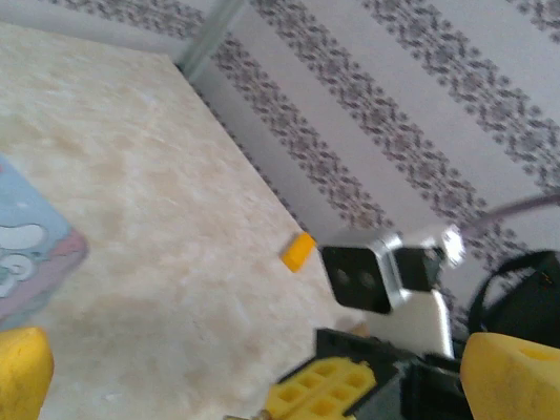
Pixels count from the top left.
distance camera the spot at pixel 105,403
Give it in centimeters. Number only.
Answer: 31.6
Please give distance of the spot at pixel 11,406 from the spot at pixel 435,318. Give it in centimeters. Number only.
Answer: 19.9
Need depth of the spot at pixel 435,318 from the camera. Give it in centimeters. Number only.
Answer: 22.3
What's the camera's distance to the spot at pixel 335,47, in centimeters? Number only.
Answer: 71.4
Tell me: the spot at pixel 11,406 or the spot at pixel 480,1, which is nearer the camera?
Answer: spot at pixel 11,406
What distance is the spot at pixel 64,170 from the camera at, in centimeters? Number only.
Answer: 43.3
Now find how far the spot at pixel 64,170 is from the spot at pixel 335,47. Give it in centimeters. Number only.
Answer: 49.5
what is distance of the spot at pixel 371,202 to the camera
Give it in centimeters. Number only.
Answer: 72.6
